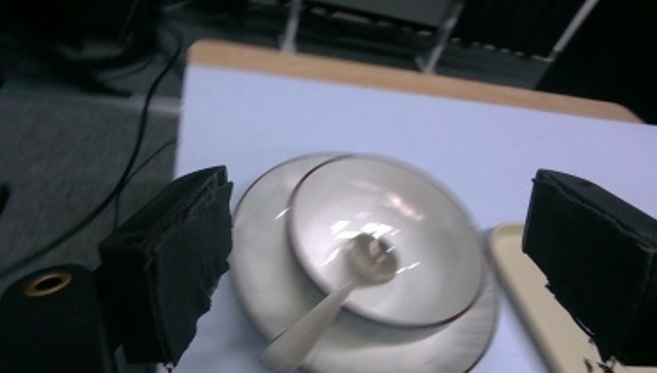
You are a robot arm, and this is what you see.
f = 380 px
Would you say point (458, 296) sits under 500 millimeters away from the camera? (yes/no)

yes

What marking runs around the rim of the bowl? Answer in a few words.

A thin dark line

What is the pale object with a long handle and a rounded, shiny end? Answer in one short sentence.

It is a spoon.

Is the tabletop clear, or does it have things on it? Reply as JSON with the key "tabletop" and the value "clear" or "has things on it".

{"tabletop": "has things on it"}

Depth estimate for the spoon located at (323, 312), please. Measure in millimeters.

177

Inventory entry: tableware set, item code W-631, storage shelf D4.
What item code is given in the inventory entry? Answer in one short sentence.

The item code is W-631.

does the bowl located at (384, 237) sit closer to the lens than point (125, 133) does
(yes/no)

yes

